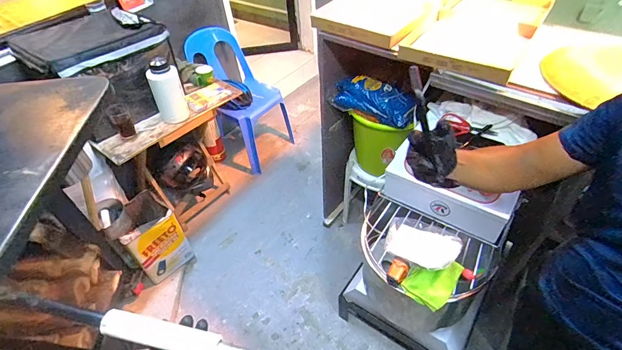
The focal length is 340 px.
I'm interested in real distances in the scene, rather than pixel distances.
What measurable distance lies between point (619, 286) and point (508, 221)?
0.33 metres

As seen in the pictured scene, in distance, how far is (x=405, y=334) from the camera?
1344 mm

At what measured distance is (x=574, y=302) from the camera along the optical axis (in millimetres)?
680

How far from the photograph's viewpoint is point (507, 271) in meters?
1.34

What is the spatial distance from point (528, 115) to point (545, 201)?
0.762 feet

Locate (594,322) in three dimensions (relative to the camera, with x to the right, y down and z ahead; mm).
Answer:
(533, 278, 649)

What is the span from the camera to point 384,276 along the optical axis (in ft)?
3.40

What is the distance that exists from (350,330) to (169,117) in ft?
4.08

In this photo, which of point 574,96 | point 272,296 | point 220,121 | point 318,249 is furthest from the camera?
point 220,121

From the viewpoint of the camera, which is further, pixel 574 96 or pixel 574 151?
pixel 574 96

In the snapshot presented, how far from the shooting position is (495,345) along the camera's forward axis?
57.68 inches

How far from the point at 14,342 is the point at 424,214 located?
127.4 centimetres

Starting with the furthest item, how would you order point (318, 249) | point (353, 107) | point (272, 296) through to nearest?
1. point (318, 249)
2. point (272, 296)
3. point (353, 107)

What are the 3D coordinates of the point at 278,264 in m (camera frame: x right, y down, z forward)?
(-0.168, 0.460, 1.779)

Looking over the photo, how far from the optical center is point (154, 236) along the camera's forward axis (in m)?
1.54

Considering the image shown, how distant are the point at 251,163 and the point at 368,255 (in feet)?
4.05

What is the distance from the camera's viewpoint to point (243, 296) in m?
1.67

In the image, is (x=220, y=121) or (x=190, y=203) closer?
(x=190, y=203)

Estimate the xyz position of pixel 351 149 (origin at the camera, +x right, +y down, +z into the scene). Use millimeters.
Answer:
(193, -119, 1631)

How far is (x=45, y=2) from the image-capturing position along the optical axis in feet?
7.04

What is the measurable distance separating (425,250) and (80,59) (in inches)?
53.52

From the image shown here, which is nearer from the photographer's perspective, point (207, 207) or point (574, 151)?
point (574, 151)

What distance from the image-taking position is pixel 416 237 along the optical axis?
41.06 inches
